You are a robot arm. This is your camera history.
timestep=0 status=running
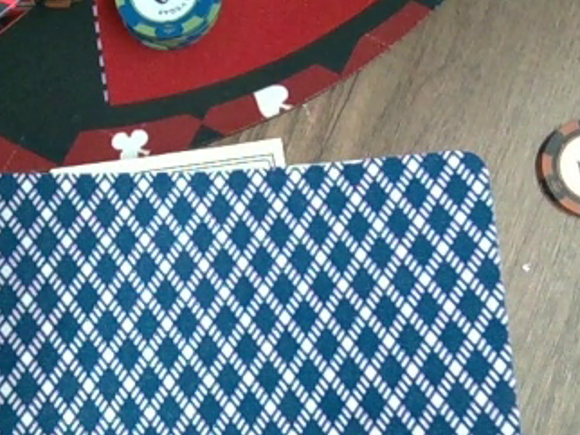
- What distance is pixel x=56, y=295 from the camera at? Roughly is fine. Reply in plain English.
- It's 3 inches away.
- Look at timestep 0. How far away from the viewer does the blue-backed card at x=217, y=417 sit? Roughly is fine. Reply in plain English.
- It's 3 inches away.
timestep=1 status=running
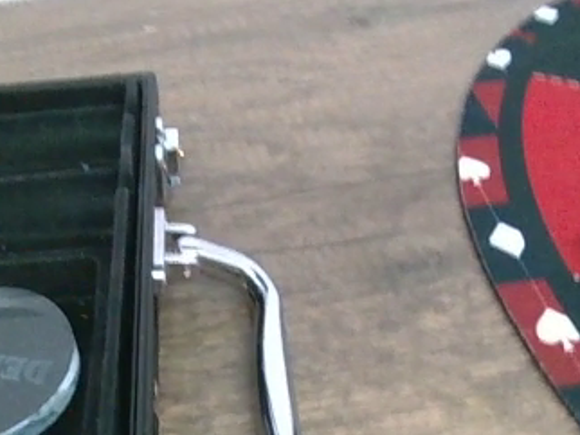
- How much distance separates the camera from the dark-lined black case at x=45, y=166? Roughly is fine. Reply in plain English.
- I'd say 11 inches.
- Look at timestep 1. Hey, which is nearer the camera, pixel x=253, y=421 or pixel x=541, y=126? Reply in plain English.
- Going with pixel x=253, y=421.
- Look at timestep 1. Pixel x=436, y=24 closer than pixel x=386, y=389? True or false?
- false
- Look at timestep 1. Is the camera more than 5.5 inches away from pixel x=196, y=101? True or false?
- true
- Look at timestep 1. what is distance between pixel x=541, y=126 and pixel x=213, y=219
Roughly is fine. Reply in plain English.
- My estimate is 6 inches.
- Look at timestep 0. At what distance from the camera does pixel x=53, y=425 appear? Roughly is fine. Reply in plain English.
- Estimated at 3 inches.
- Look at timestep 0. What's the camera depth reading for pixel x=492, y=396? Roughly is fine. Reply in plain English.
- Approximately 3 inches.
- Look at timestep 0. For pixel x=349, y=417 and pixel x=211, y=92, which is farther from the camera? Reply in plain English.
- Pixel x=211, y=92 is the more distant one.
